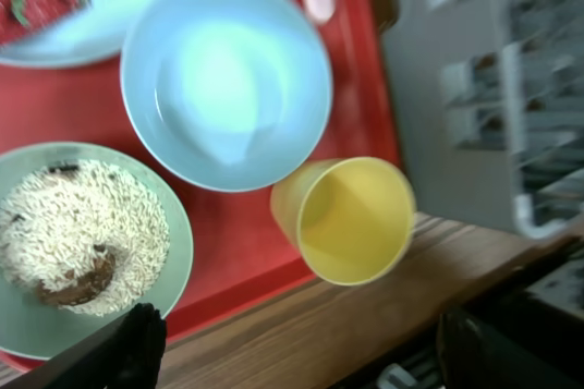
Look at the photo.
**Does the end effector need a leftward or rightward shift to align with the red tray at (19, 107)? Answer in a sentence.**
With respect to the fingers, the red tray at (19, 107) is located on the left.

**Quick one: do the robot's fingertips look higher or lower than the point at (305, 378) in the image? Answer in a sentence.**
In the image, the robot's fingertips appear higher than the point at (305, 378).

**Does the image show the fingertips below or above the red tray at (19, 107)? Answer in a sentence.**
In the image, the fingertips are below the red tray at (19, 107).

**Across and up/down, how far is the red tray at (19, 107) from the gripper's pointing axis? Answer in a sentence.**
In the gripper's own frame, pointing the fingers straight at the red tray at (19, 107) calls for a shift of 161 millimeters to the left and 30 millimeters up.

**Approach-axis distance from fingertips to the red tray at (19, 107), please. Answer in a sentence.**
Measured along the approach axis, the fingertips are short of the red tray at (19, 107) by 131 millimeters.

